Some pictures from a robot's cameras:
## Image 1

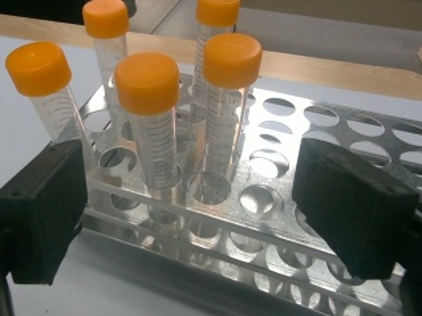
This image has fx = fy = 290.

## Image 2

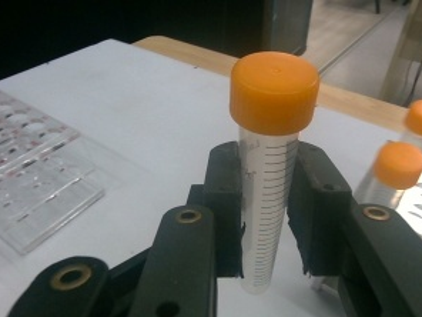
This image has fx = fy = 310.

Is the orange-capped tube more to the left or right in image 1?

left

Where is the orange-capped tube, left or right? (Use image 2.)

right

